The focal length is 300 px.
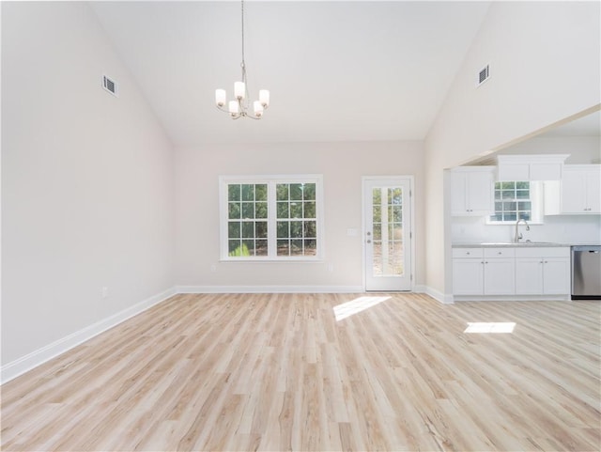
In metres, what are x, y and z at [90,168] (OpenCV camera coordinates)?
(-2.57, -0.70, 3.63)

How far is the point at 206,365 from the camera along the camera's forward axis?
278 cm

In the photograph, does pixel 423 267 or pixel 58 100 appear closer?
pixel 58 100

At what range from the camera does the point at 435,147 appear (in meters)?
5.19

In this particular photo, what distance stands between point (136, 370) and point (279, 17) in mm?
4271

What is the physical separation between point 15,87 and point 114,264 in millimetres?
2228

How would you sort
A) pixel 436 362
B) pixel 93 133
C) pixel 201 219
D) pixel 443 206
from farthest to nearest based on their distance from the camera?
pixel 201 219 → pixel 443 206 → pixel 93 133 → pixel 436 362

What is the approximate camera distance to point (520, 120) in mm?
3074

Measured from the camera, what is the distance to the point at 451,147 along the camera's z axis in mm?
4609

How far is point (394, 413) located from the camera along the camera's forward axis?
2.04m

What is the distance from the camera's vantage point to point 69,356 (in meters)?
3.04

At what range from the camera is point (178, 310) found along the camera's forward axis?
181 inches

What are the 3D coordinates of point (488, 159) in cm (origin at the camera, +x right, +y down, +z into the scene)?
(344, -122, 543)

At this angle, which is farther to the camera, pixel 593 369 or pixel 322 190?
pixel 322 190

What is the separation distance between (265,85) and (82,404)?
4.40 m

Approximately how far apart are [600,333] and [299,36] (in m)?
5.27

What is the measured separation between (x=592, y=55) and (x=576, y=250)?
13.1 feet

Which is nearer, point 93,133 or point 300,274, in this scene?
point 93,133

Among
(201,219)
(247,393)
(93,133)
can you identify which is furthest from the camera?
(201,219)

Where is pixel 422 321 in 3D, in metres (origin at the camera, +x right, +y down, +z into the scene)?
(1.63, 1.29, 3.99)

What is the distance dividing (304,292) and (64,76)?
4.63 metres

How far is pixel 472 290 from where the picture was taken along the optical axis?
5.02 m

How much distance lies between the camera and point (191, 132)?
5516 mm
